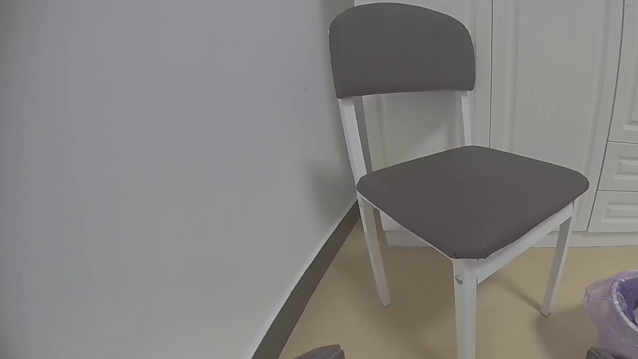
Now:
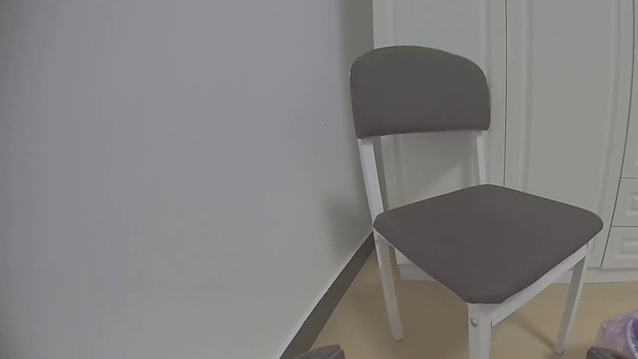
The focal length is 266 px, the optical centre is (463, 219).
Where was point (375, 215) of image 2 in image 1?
[358, 177]
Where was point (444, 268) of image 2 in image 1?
[428, 225]
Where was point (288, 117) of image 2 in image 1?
[266, 82]
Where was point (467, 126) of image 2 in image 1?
[452, 86]
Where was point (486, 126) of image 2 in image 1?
[471, 87]
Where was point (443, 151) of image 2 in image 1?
[427, 113]
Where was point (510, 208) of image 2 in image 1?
[495, 167]
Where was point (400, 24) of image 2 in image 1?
out of view
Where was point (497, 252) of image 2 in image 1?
[482, 209]
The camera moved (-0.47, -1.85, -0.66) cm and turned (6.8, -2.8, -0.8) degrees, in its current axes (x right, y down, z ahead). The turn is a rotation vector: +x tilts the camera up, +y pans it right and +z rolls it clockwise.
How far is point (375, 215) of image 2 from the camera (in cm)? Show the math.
Match in image 1: (358, 177)
Lens distortion: small
With the camera's turn undone = (358, 177) rotated by (-6.8, 2.8, 0.8) degrees = (374, 208)
Shift in y = 208 - 215 = -7 px, too small to triangulate
Estimated depth: about 59.2 cm
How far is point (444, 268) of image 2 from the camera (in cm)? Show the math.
Match in image 1: (428, 225)
Lens distortion: small
With the camera's turn undone = (428, 225) rotated by (-6.8, 2.8, 0.8) degrees = (441, 256)
Shift in y = 256 - 268 = -12 px
Pixels from centre = 256 - 219 = 37 px
Depth = (focal length * move down - pixels from centre * move ahead) / shift = (266 * (-1.85) - 37 * (-0.66)) / (-12) = (-492.1 - (-24.42)) / (-12) = -467.68 / (-12) = 39.0 cm
